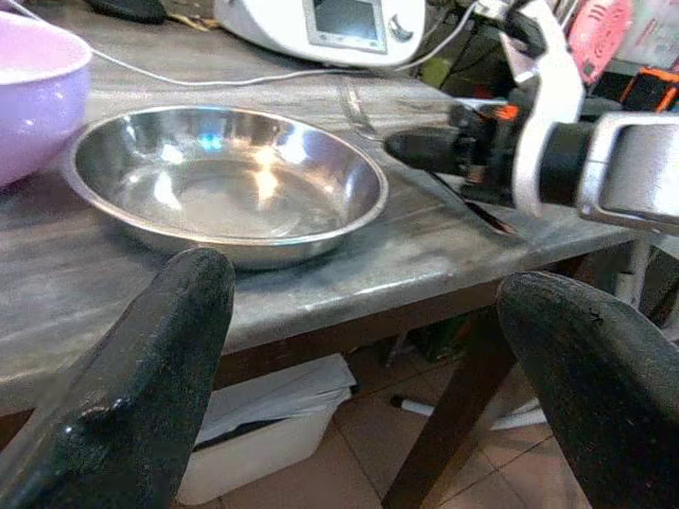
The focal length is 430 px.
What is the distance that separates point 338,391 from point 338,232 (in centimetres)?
59.0

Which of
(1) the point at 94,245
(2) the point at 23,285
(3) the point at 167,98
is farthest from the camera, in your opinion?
(3) the point at 167,98

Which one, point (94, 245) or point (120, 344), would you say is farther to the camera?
point (94, 245)

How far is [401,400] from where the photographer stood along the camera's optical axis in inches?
39.81

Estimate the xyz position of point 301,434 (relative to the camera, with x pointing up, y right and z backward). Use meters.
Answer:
(-0.331, -0.078, -0.782)

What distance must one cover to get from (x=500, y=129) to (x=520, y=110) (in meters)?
0.015

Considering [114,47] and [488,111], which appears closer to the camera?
[488,111]

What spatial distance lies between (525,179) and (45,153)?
0.784 feet

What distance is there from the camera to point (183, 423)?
0.074 m

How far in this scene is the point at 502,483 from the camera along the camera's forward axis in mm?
921

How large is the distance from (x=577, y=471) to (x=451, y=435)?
581 millimetres

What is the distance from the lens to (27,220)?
19.0cm

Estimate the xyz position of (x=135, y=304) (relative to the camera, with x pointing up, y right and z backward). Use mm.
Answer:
(-9, -35, -72)

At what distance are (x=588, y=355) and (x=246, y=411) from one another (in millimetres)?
635

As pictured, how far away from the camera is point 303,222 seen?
24.1 cm

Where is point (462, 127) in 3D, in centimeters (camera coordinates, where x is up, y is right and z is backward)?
(7.5, 7.0, -25.8)

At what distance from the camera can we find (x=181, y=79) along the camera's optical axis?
1.312 feet

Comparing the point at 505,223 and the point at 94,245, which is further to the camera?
the point at 505,223

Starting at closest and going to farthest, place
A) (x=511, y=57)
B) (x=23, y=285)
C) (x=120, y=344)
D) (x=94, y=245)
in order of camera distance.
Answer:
(x=120, y=344) < (x=23, y=285) < (x=94, y=245) < (x=511, y=57)

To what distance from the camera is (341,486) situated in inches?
33.20

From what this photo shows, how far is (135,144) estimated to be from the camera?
0.747 feet

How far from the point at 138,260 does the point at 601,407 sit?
0.176m

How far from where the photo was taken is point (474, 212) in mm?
277
